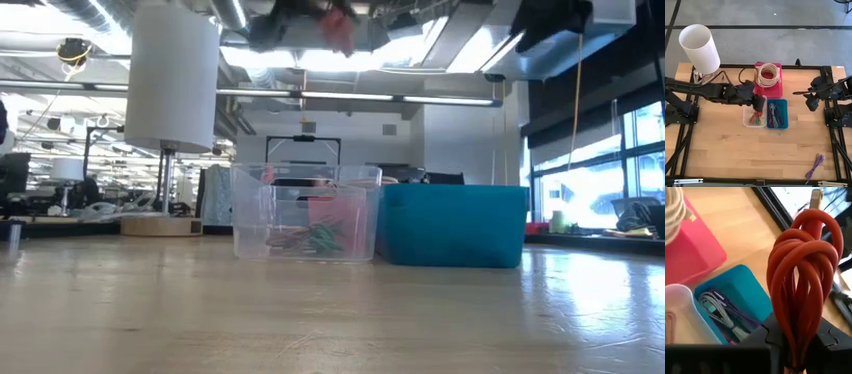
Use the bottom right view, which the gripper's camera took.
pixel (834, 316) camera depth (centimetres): 55
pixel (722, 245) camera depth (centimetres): 42
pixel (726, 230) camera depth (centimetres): 45
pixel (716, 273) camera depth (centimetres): 38
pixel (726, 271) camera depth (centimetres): 33
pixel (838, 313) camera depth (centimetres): 57
